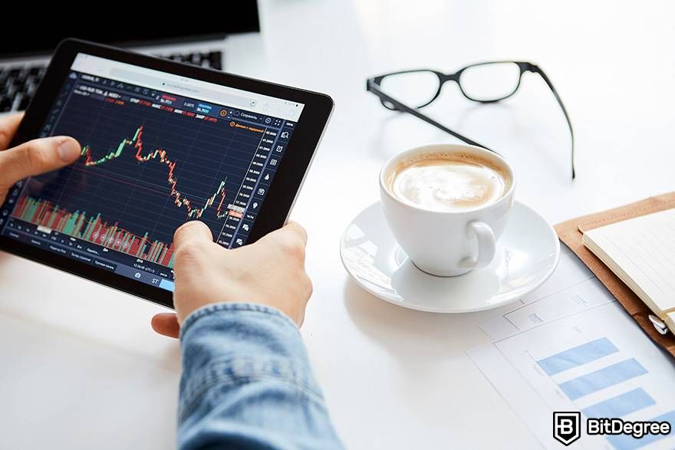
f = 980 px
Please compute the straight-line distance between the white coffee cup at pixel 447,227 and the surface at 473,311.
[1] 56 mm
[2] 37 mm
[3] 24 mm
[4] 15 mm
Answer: 1
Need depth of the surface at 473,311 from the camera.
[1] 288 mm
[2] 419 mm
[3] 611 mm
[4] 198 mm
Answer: 3
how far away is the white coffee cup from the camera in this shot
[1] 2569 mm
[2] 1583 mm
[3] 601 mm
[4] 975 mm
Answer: 3
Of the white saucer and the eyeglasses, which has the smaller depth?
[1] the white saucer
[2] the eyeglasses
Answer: 1
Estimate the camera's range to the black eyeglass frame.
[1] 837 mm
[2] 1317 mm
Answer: 1
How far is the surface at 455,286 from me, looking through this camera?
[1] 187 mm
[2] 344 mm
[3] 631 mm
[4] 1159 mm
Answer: 3
